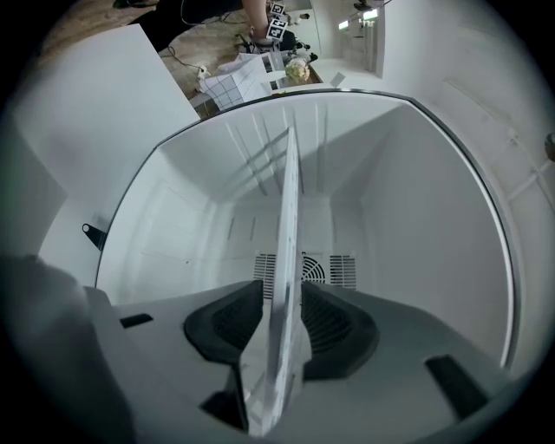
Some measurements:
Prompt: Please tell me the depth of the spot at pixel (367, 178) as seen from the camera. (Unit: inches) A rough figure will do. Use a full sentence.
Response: The camera sees the spot at pixel (367, 178) at a depth of 9 inches.

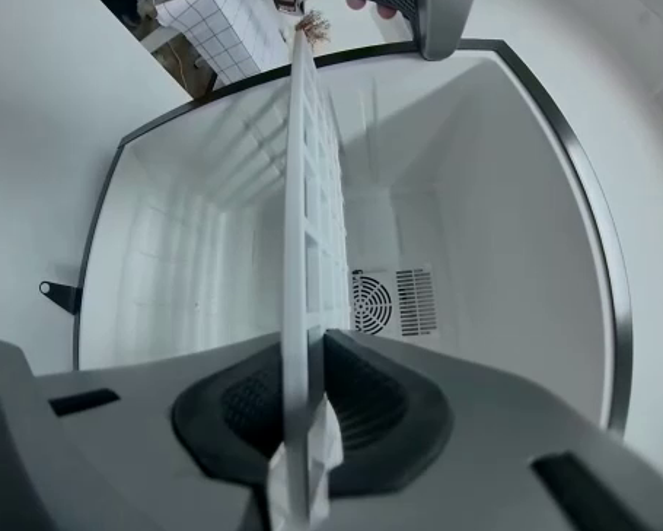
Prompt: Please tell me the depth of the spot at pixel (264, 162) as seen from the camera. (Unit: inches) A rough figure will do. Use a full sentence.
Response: The camera sees the spot at pixel (264, 162) at a depth of 9 inches.

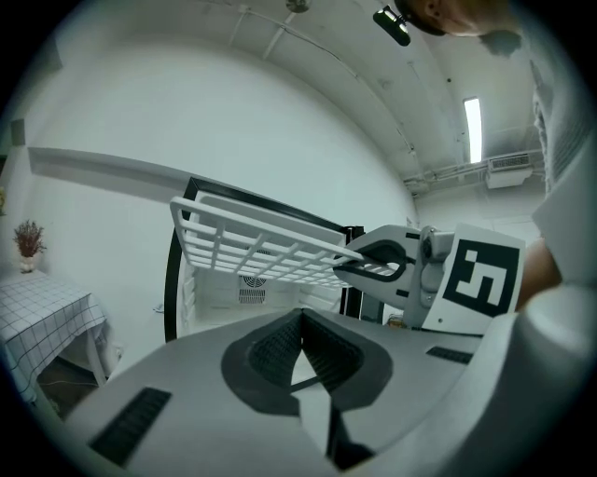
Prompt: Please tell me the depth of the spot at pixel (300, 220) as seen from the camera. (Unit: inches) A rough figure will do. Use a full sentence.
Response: The camera sees the spot at pixel (300, 220) at a depth of 13 inches.

